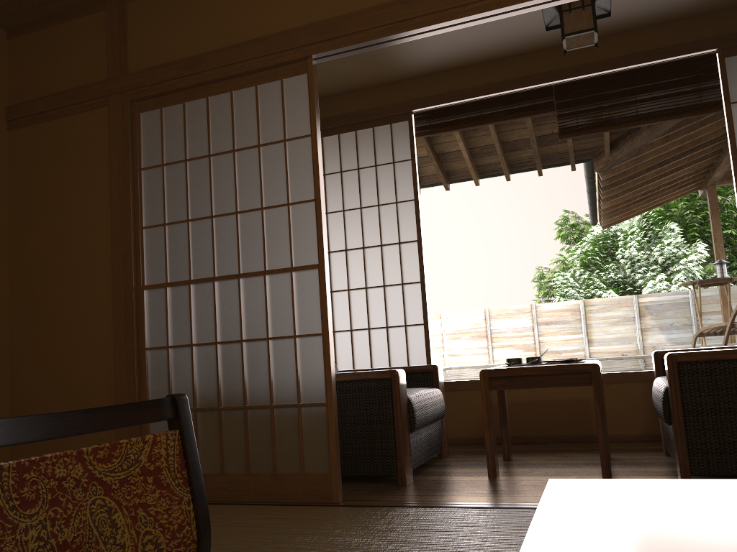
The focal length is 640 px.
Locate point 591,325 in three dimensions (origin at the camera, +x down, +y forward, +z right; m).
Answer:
(0.56, 9.67, 3.38)

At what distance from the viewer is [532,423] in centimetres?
399

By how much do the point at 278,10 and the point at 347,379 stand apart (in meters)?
1.73

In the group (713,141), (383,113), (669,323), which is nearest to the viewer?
(383,113)

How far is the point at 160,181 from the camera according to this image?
691cm

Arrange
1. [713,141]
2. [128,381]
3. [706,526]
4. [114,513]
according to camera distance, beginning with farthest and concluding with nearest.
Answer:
[713,141]
[128,381]
[114,513]
[706,526]

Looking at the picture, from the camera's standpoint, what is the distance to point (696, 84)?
12.8 ft

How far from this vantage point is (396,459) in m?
2.91

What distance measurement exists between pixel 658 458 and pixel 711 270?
13048 mm

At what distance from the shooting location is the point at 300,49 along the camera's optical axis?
2.84 meters

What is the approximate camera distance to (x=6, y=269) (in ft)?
11.0

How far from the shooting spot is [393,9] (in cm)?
269

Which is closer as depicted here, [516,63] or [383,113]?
[516,63]

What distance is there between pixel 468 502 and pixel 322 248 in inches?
47.2

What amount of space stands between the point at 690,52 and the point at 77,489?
4.10m

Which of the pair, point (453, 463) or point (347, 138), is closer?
point (453, 463)

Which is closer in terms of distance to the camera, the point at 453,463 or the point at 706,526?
the point at 706,526

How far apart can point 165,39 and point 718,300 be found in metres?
8.58

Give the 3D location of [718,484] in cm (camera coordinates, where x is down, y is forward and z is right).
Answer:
(30, 99, 54)

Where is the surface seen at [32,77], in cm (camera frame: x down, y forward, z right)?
(-113, 341, -180)

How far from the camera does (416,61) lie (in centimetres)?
418

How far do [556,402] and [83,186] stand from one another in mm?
2970

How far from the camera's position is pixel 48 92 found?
3.36 metres
